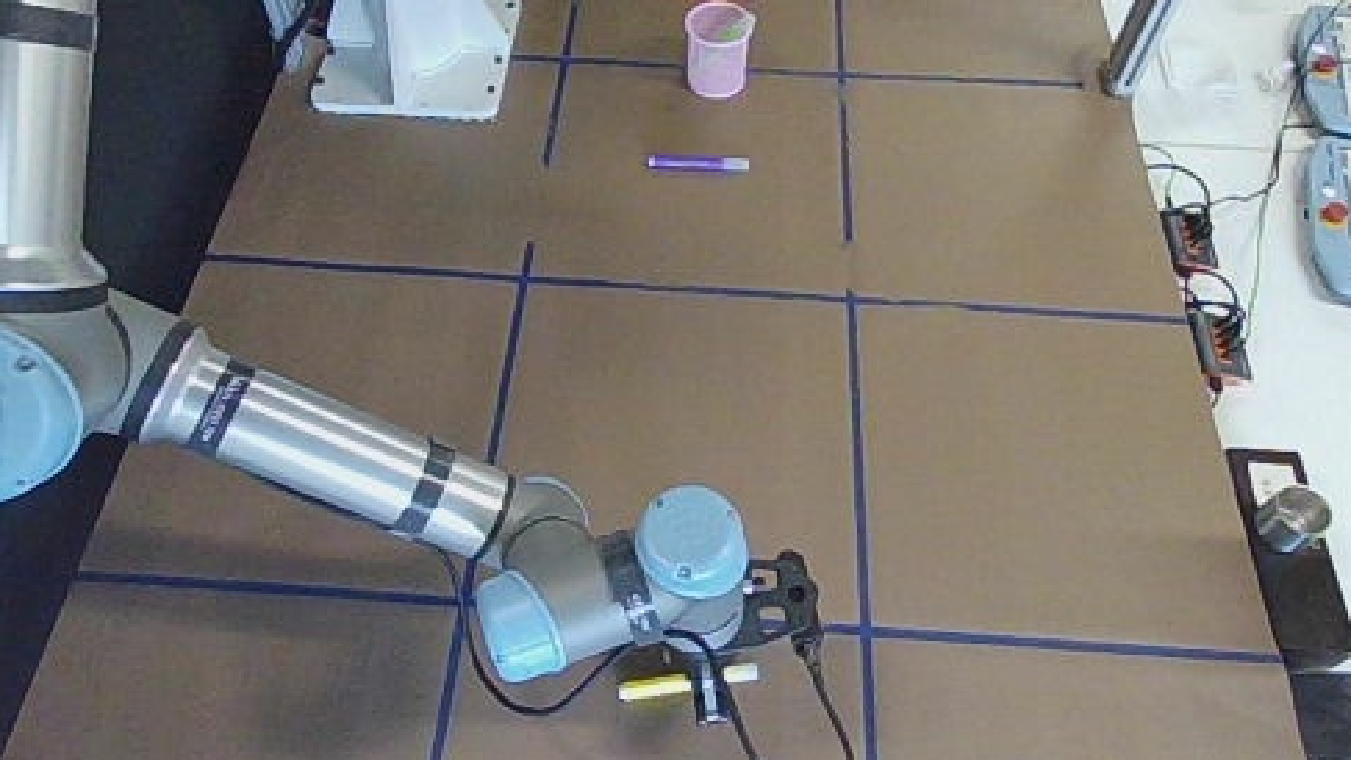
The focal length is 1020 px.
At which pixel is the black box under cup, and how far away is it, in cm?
(1302, 592), 106.7 cm
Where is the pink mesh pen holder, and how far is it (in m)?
(717, 42), 1.387 m
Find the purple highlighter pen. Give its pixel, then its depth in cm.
(658, 159), 136.4 cm
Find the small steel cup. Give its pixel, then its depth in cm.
(1291, 517), 108.3 cm
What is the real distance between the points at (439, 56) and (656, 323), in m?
0.53
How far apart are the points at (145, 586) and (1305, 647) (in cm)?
118.0
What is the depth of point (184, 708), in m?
0.96
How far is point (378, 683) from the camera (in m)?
0.98
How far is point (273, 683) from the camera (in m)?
0.98
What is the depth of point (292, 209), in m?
1.32
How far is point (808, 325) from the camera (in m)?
1.22
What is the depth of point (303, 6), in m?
1.41
